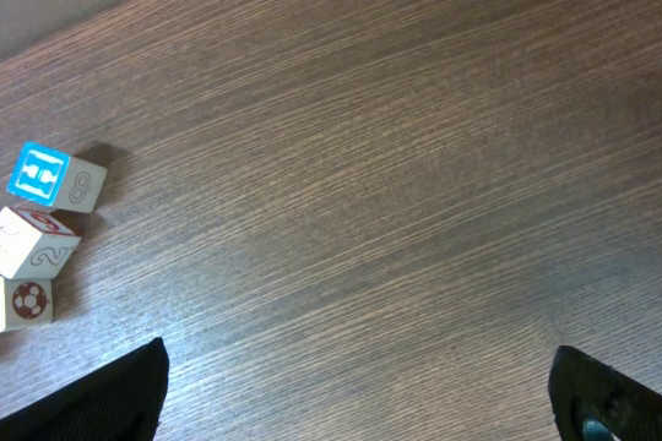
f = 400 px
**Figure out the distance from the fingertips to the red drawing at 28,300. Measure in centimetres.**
22.6 cm

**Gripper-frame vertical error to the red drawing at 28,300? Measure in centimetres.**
down by 6.3 cm

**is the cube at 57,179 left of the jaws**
yep

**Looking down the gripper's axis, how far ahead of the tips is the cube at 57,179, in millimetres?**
132 mm

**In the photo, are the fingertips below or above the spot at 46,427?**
above

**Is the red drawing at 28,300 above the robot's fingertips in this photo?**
yep

